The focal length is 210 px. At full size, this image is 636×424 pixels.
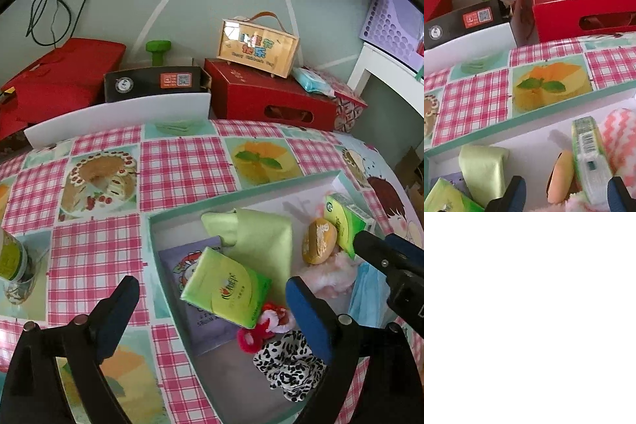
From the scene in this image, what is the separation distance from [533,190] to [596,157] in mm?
104

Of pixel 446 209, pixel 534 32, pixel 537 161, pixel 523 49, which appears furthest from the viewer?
pixel 534 32

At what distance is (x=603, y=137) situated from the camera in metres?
0.200

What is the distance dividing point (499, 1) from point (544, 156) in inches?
12.32

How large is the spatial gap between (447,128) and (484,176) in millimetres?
142

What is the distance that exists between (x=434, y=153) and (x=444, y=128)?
5.9cm

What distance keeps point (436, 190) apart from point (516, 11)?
1.246ft

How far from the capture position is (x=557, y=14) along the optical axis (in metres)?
0.402

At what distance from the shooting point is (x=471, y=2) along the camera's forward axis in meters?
0.626

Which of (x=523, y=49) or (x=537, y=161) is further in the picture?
(x=523, y=49)

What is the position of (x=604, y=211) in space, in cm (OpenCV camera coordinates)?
(5.5, 7.9, 13.7)

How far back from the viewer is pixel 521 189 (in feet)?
0.349

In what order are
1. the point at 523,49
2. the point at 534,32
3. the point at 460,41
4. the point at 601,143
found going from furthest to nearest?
the point at 534,32 → the point at 460,41 → the point at 523,49 → the point at 601,143

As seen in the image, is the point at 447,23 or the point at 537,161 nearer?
the point at 537,161

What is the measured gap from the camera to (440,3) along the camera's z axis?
1.585ft

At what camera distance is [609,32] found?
41.0 centimetres

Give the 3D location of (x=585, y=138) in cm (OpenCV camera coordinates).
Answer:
(4.1, 2.3, 14.8)

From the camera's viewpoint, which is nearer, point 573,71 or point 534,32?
point 573,71

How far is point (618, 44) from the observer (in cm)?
31.7

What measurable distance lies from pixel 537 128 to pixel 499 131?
0.045m

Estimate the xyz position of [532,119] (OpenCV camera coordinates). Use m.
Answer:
(0.002, 0.015, 0.242)

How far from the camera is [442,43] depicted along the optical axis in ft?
1.334

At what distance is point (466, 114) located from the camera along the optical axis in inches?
11.96
